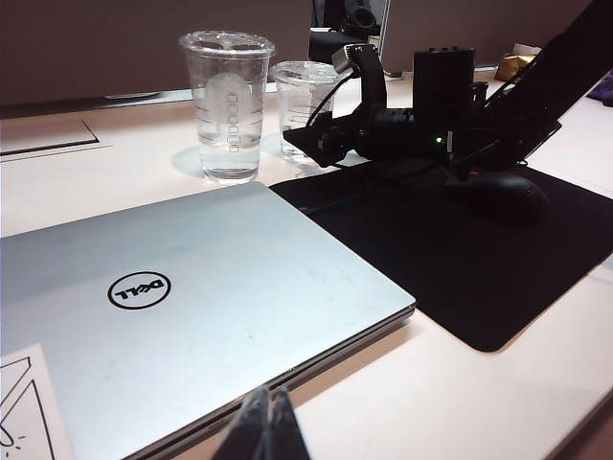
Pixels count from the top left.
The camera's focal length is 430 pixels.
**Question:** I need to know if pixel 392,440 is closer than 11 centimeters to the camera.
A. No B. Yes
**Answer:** A. No

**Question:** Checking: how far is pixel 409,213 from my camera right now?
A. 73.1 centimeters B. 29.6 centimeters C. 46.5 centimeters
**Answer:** C. 46.5 centimeters

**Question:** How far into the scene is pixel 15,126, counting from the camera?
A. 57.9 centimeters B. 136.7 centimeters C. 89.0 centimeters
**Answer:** A. 57.9 centimeters

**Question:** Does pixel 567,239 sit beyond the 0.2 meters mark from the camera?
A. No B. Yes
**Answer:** B. Yes

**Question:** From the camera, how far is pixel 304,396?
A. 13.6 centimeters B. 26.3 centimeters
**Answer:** B. 26.3 centimeters

